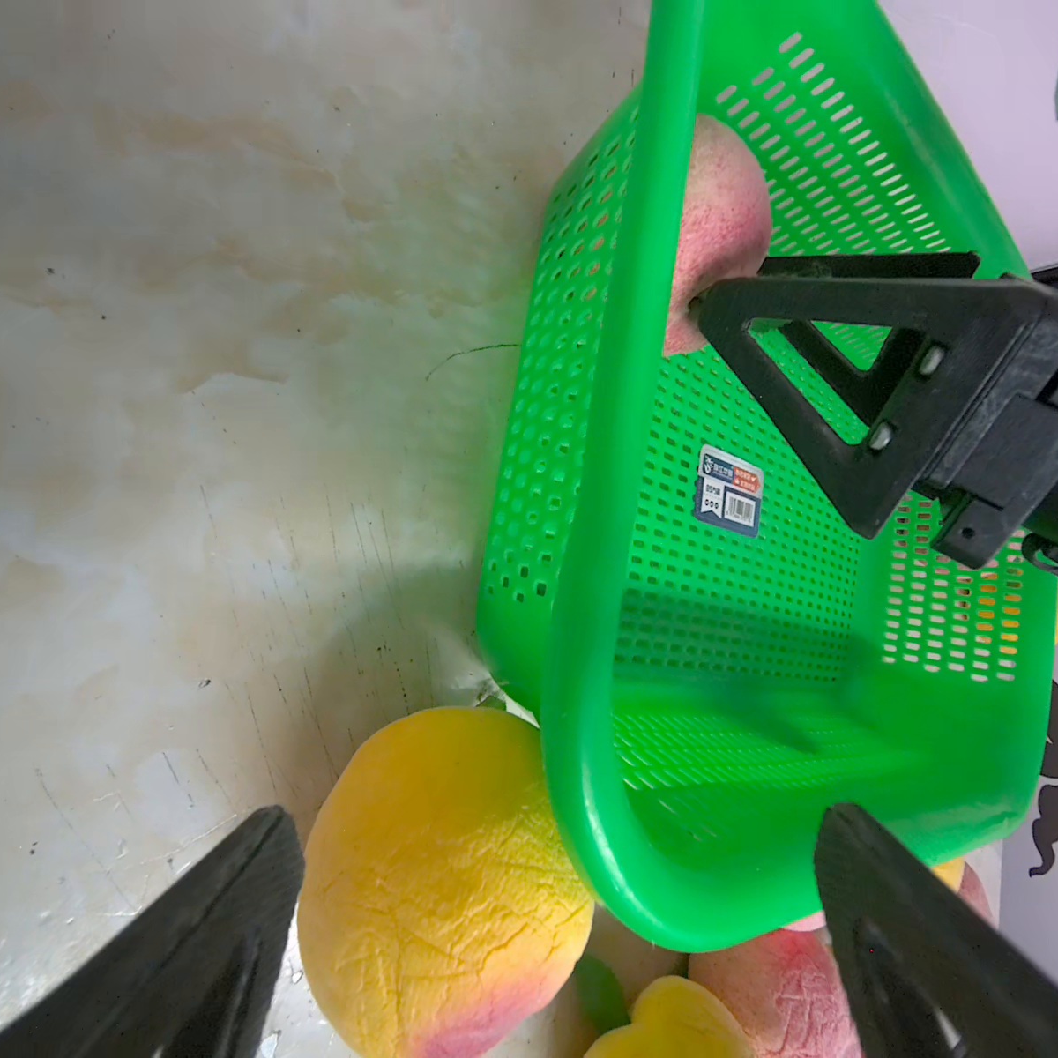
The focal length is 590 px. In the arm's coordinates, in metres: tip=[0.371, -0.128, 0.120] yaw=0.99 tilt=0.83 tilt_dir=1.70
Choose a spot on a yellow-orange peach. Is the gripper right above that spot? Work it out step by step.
Yellow-orange peach: at (440, 879)
Where the gripper would land: (323, 701)
Offset right in the picture ≈ 0.004 m
Offset up in the picture ≈ -0.024 m
Picture right, in the arm's axes = (cos(yaw), sin(yaw)) = (cos(0.99), sin(0.99)) = (0.549, 0.836)
Picture up, in the arm's axes = (-sin(yaw), cos(yaw)) = (-0.836, 0.549)
Move = offset right * picture right + offset up * picture up = 0.004 * (0.549, 0.836) + (-0.024) * (-0.836, 0.549) = (0.022, -0.010) m
New position = tip + move = (0.371, -0.128) + (0.022, -0.010) = (0.393, -0.138) m
Length of the move = sqrt(0.022^2 + (-0.010)^2) = 0.024 m
Lined up (within 0.02 m)? 0.024 >= 0.02, so no
